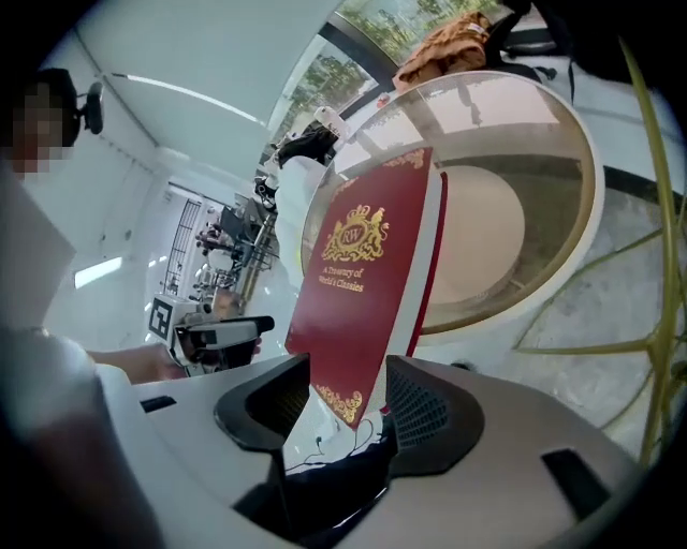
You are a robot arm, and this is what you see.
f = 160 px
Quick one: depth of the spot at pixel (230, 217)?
191.4 centimeters

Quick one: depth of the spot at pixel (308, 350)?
18.0 centimeters

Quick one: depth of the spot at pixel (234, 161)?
160.8 centimeters

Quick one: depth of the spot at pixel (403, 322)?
11.9 centimeters

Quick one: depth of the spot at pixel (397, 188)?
14.6 centimeters

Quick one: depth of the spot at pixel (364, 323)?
13.5 centimeters

